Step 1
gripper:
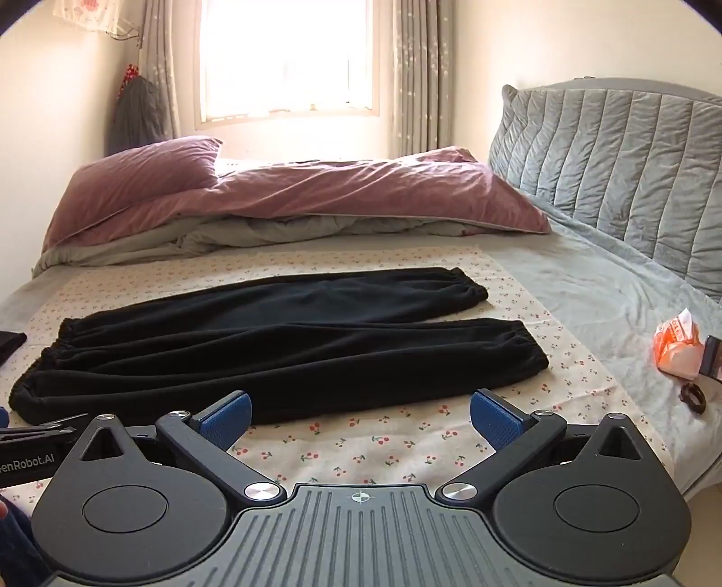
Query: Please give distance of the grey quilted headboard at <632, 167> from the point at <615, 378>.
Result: approximately 0.82m
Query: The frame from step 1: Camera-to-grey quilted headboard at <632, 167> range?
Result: approximately 0.75m
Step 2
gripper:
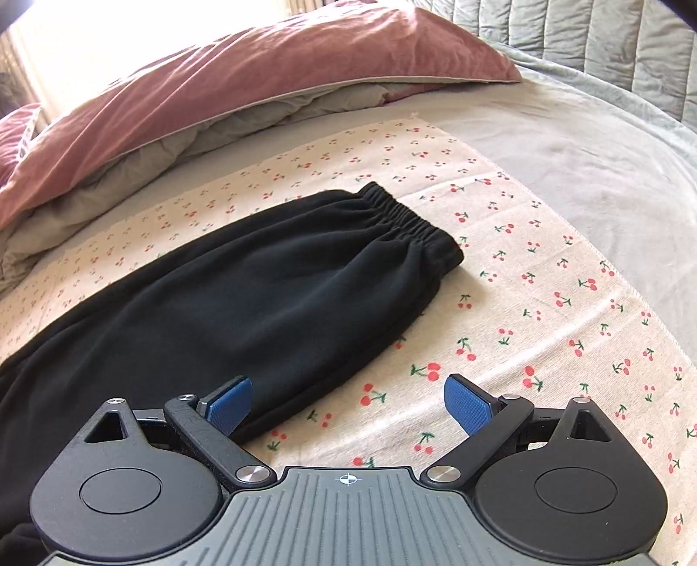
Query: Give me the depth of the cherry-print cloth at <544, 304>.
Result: approximately 0.20m
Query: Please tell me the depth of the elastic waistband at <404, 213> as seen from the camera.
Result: approximately 0.25m
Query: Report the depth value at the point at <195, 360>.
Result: approximately 0.20m
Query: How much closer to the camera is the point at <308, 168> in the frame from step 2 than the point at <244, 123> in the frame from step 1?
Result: 1.89m
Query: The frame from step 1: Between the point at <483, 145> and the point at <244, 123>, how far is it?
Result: approximately 1.81m
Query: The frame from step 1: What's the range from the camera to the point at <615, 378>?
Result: approximately 0.41m
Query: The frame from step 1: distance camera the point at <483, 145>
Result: approximately 1.98m
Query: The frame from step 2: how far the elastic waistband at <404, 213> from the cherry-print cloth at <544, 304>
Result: approximately 0.13m
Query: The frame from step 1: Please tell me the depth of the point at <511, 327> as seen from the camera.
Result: approximately 0.50m
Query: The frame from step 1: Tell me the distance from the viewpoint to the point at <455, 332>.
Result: approximately 0.50m
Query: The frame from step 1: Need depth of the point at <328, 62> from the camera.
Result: approximately 2.12m
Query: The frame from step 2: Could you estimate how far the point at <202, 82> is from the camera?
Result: approximately 0.36m
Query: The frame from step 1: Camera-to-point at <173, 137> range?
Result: approximately 2.08m
